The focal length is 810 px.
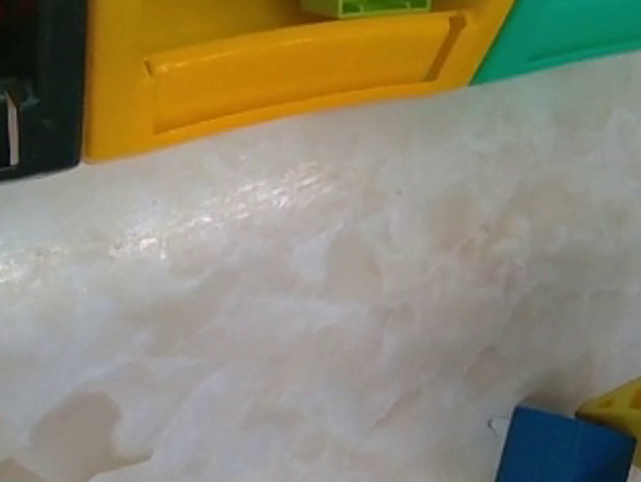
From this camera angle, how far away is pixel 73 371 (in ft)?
0.726

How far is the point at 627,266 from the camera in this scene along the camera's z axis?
0.336 metres

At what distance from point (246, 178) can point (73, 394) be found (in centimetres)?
8.2

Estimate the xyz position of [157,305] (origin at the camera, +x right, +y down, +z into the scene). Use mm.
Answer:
(-47, 19, 234)

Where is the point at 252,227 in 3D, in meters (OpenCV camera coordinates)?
(-0.021, -0.004, 0.249)

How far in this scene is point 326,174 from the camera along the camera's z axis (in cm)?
26.3

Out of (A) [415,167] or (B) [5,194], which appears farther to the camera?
(A) [415,167]

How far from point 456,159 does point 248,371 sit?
0.107m

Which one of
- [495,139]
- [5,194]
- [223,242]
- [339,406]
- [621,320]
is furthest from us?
[621,320]

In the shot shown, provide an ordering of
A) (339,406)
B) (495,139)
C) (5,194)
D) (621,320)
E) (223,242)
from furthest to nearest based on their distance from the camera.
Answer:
(621,320), (495,139), (339,406), (223,242), (5,194)

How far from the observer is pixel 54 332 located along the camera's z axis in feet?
0.718

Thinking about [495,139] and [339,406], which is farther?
[495,139]

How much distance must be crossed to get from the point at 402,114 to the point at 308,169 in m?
0.042

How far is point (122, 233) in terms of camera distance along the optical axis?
0.751ft

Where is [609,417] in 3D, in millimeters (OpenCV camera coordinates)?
(107, 66, 299)

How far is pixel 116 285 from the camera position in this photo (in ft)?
0.746

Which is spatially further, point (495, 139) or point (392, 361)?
point (495, 139)

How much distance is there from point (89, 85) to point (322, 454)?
14.3 centimetres

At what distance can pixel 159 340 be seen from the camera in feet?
0.767

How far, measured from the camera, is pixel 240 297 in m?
0.247

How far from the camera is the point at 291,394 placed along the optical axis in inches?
10.08

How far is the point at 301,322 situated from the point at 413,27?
0.095 meters

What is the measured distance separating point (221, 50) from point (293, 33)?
0.068 feet
